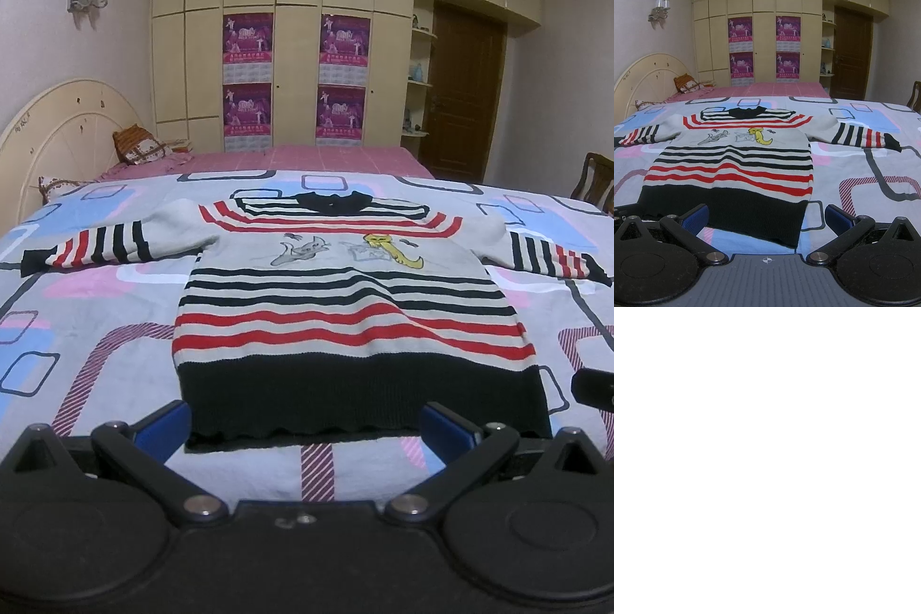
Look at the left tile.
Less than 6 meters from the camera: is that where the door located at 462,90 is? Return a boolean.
True
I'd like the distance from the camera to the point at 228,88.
About 238.0 centimeters
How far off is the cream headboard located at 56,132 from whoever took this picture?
About 118.7 centimeters
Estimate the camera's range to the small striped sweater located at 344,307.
About 40.9 centimeters
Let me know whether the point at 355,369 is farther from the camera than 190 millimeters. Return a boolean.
True
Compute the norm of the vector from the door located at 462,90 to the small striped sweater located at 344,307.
About 358.5 centimeters
